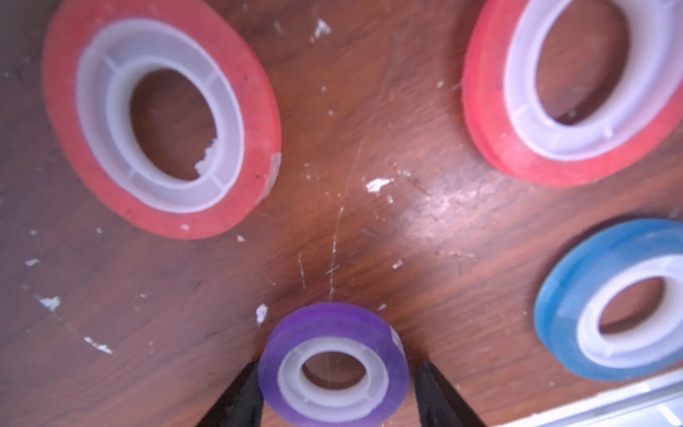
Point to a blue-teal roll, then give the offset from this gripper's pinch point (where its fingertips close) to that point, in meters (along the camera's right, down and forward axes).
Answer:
[562, 295], offset (0.069, -0.031, -0.020)

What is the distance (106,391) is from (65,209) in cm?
7.4

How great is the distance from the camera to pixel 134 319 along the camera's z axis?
8.5cm

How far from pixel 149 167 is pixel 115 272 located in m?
0.040

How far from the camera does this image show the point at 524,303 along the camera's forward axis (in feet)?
0.272

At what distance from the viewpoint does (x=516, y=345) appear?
3.52 inches

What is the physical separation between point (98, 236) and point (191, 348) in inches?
1.83

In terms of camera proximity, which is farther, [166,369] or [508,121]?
[166,369]

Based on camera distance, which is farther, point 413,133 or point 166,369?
point 166,369

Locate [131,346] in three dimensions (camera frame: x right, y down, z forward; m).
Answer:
(-0.078, 0.041, 0.089)

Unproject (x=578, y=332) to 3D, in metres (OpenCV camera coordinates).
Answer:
(0.076, 0.031, 0.076)

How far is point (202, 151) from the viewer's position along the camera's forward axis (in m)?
0.065

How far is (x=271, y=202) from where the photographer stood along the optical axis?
0.230 feet

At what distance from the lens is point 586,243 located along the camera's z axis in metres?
0.073

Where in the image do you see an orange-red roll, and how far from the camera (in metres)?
(159,223), 0.066 metres

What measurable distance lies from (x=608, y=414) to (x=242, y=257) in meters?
0.166

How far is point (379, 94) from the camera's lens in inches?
2.39

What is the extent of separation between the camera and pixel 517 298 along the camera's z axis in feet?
0.270
